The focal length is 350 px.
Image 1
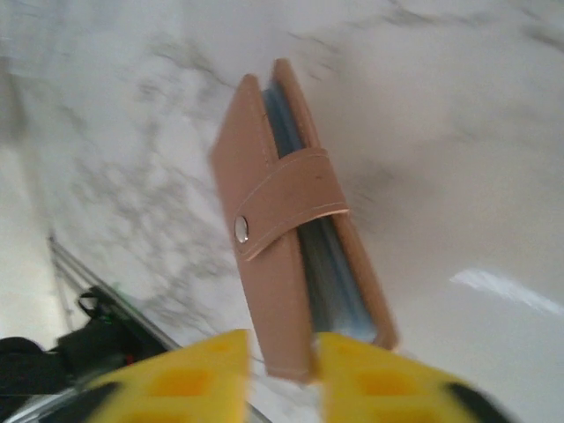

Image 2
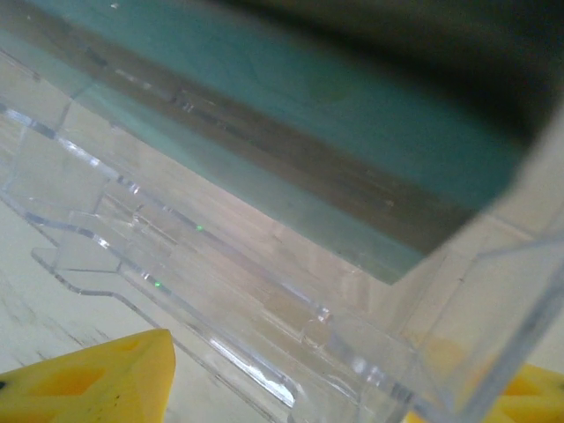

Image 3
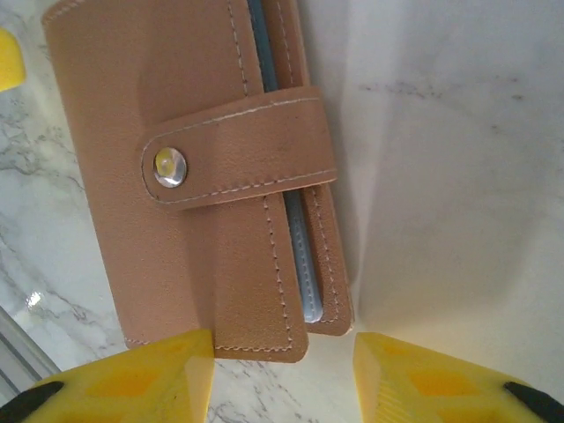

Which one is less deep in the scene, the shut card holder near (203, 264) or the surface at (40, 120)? The shut card holder near (203, 264)
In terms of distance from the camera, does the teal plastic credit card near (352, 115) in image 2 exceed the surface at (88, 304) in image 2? No
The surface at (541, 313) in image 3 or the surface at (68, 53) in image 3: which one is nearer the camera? The surface at (541, 313) in image 3
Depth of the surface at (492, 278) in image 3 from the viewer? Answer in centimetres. 7.8 cm
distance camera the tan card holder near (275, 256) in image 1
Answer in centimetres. 10.7 cm
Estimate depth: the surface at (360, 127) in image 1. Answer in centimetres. 13.0 cm
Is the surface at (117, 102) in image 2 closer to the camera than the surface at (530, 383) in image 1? No
